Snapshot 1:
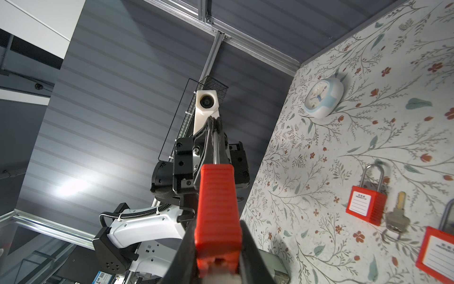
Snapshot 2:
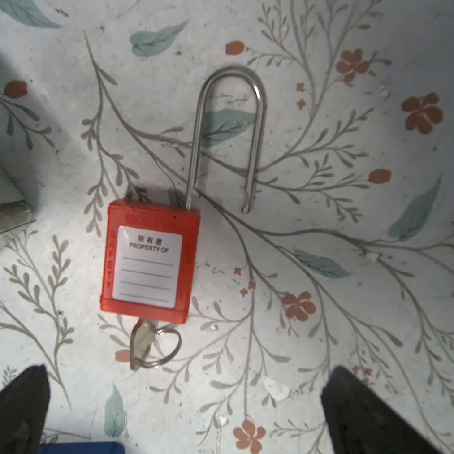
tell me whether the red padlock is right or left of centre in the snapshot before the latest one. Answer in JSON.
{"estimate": "right"}
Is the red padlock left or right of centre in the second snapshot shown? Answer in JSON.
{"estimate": "left"}
